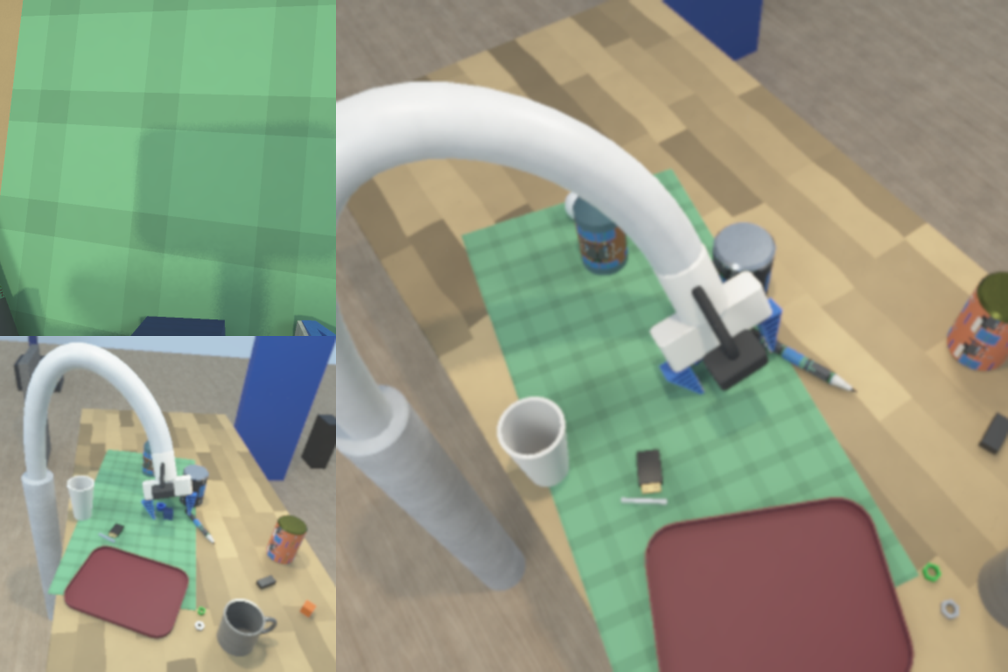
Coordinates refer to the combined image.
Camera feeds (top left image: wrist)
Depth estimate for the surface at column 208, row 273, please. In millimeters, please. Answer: Around 115 mm.
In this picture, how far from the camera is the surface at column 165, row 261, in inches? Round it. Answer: Roughly 5 in.
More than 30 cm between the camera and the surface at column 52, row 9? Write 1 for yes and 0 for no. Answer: 0
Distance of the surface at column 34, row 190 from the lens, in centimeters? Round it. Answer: The camera is 13 cm from the surface at column 34, row 190.
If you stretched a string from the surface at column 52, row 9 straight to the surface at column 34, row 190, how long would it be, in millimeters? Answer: 73 mm
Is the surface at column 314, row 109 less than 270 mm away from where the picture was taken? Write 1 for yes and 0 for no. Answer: 1
